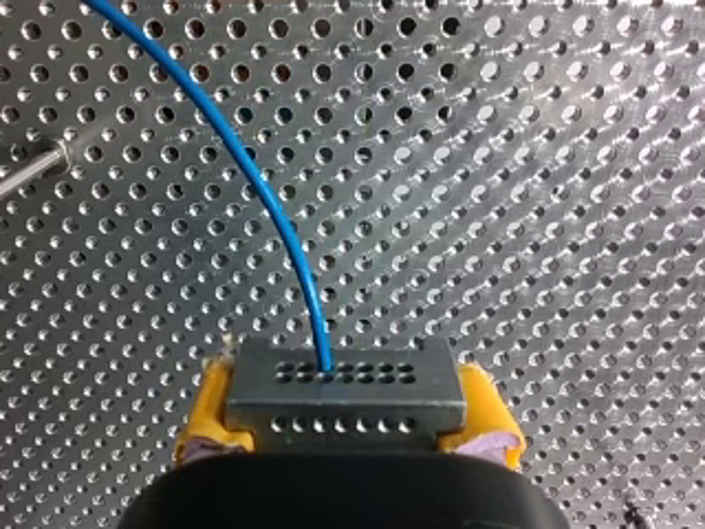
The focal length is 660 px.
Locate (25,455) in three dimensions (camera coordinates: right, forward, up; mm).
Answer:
(-217, 433, -126)

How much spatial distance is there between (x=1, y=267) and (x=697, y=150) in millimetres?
376

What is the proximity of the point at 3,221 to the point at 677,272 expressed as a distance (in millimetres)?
369

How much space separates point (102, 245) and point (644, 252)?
293mm

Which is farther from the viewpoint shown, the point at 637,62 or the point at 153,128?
the point at 153,128

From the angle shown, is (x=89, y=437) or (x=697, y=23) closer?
(x=697, y=23)

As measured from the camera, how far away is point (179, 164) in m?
0.34

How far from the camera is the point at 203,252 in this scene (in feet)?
1.20

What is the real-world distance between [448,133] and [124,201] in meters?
0.17

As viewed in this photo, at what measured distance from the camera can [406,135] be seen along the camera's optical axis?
33.4 cm

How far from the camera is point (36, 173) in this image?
0.32 meters

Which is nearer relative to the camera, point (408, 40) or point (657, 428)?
point (408, 40)

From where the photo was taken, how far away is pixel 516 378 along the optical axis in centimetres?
39.1

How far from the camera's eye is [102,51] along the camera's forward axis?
323 mm

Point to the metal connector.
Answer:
(342, 382)

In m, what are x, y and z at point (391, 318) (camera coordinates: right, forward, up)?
(0.022, 0.378, -0.031)

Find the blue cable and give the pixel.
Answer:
(263,186)

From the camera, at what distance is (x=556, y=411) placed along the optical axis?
39.9cm

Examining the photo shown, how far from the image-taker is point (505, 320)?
375mm
